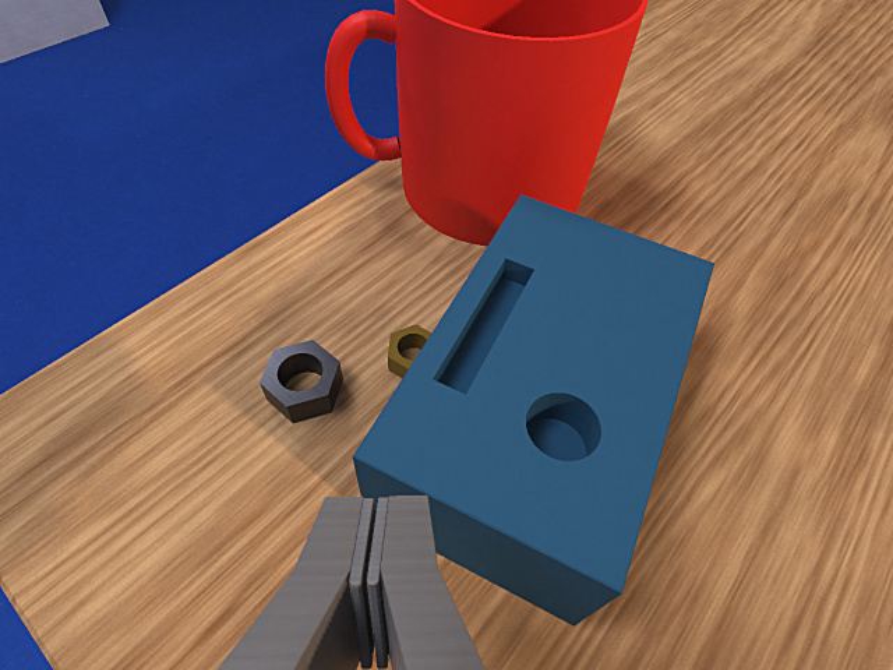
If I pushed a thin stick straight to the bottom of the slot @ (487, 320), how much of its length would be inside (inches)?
0.4
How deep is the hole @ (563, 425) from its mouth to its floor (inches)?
0.6
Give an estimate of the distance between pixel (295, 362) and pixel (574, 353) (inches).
4.2
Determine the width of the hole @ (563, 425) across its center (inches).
0.8
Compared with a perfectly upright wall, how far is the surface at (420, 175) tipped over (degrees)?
2
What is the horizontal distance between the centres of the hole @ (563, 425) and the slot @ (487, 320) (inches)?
1.6
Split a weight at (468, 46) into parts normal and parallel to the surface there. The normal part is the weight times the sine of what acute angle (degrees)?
0
